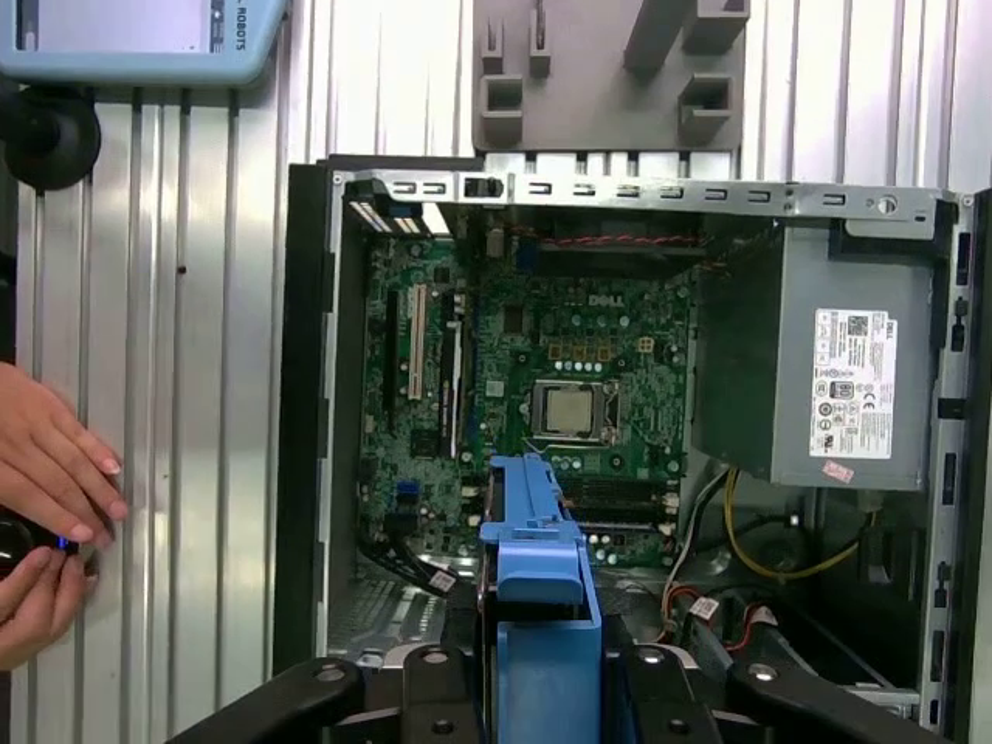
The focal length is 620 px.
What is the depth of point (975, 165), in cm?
46.6
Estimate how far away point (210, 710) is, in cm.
50.6
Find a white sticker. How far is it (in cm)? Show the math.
Pixel: (853, 406)
Edge pixels: (850, 458), (856, 311)
Size in the image = sqrt((856 - 850)^2 + (458 - 311)^2) = 147 px
True size: about 7.8 cm
Depth = focal length * true size / size in the image = 620 * 7.8 / 147 = 32.9 cm
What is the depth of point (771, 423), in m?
0.327
